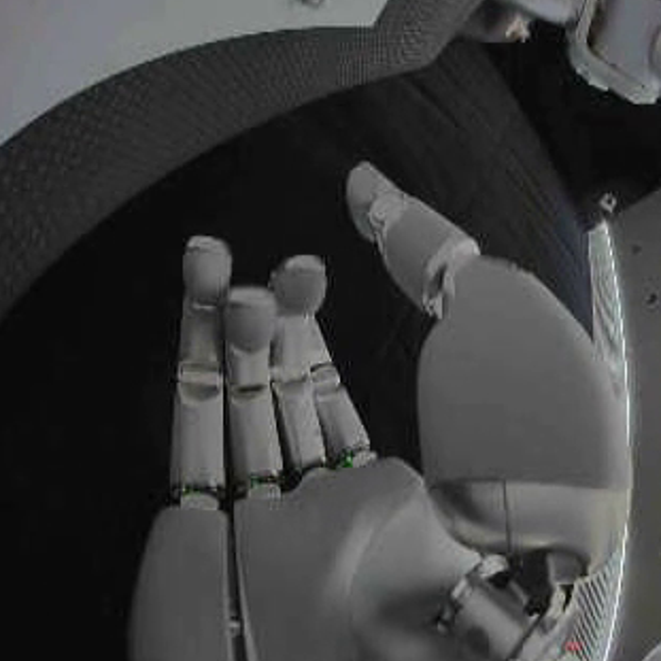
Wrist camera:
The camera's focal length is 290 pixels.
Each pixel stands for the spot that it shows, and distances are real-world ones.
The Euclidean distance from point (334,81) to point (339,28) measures 11.4 centimetres.
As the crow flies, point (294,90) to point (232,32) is 15.8 centimetres.
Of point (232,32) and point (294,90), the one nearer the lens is point (232,32).
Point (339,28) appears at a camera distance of 25.7 centimetres.
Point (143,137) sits 18.6 centimetres from the camera.
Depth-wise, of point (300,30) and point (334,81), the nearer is point (300,30).
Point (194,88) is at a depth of 18.9 centimetres.
